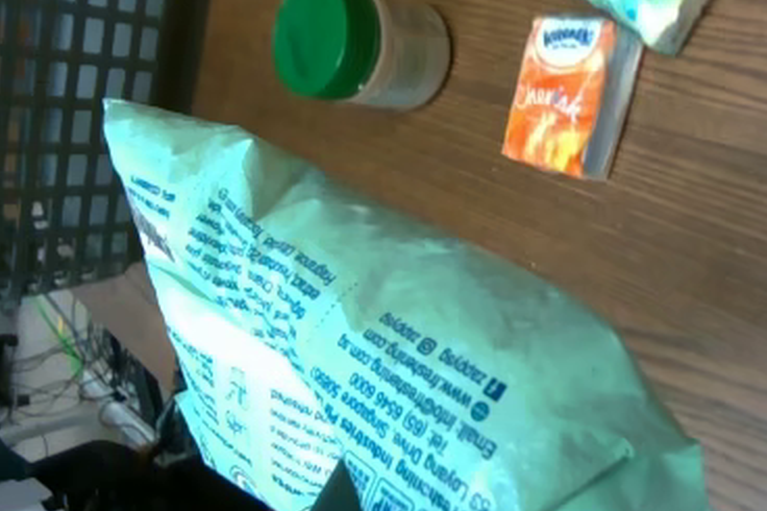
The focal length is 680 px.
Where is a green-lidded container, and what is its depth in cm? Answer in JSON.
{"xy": [359, 38], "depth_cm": 35.0}
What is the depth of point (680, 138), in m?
0.32
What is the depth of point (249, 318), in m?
0.09
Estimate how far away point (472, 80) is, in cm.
39.9
